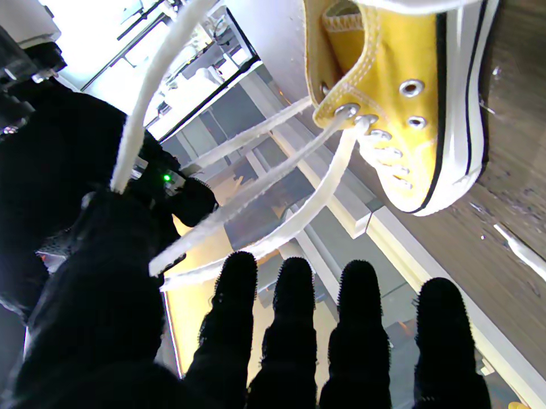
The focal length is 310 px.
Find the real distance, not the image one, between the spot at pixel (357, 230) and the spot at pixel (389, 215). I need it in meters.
0.068 meters
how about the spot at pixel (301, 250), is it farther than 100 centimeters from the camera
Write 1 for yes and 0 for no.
0
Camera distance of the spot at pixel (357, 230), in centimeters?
61.1 centimeters
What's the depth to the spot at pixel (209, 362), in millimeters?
93 millimeters
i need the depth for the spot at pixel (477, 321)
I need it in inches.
16.2 inches
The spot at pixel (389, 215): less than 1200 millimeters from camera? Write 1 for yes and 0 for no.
1
